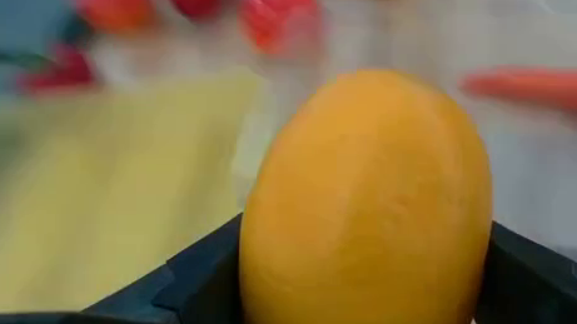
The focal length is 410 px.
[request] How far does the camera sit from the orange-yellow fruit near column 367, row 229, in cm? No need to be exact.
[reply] 7 cm
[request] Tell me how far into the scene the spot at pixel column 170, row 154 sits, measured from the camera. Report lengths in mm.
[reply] 368 mm
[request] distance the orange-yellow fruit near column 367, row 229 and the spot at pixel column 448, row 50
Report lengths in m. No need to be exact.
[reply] 0.33 m
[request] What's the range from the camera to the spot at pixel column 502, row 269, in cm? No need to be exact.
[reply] 8 cm
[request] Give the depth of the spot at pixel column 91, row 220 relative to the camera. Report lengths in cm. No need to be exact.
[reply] 35 cm
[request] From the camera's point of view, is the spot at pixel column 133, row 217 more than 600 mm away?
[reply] Nope
